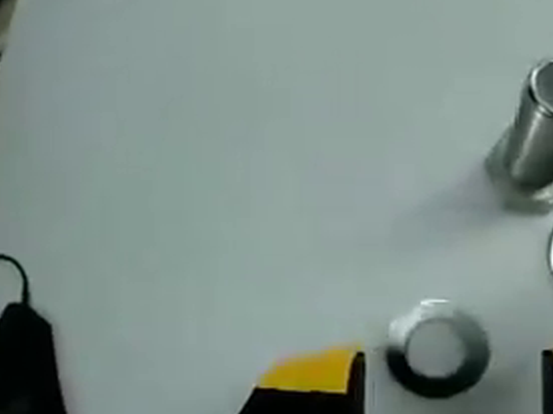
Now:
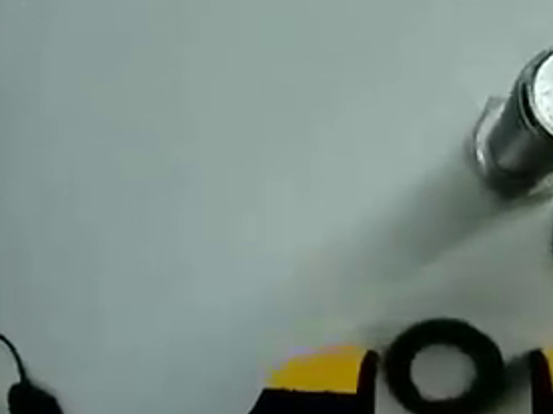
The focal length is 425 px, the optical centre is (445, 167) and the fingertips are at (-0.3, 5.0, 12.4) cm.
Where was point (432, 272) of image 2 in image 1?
[443, 264]
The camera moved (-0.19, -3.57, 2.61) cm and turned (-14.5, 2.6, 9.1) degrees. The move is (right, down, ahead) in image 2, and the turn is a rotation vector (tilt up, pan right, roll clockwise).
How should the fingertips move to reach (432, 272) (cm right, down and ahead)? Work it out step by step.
In image 1: (443, 264)
Lens distortion: small
Without the rotation = (443, 264) rotated by (14.5, -2.6, -9.1) degrees = (431, 156)
Disparity in y = 156 - 272 = -116 px
Pixels from centre = 156 - 167 = -11 px
Depth = (focal length · move down - pixels from centre · move ahead) / disparity = (425 · (-3.57) - (-11) · 2.61) / (-116) = (-1517.25 - (-28.71)) / (-116) = -1488.54 / (-116) = 12.8 cm
Right of the camera = (x - centre x) · depth / focal length = (432 - 445) · 12.8 / 425 = -0.4 cm
Down from the camera = (y - centre y) · depth / focal length = (272 - 167) · 12.8 / 425 = 3.2 cm
Offset = (right, down, depth) - fingertips = (-0.4, 3.2, 12.8) - (-0.3, 5.0, 12.4) = (-0.1, -1.8, 0.4) cm
Is that point where the fingertips would close? maybe
